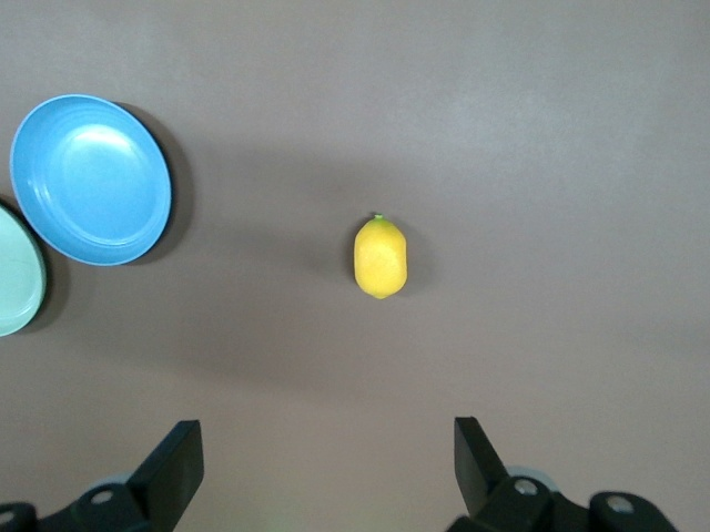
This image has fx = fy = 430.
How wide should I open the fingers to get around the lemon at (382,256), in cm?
5.8 cm
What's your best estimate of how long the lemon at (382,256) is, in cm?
9.2 cm
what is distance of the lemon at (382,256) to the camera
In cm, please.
44.6 cm
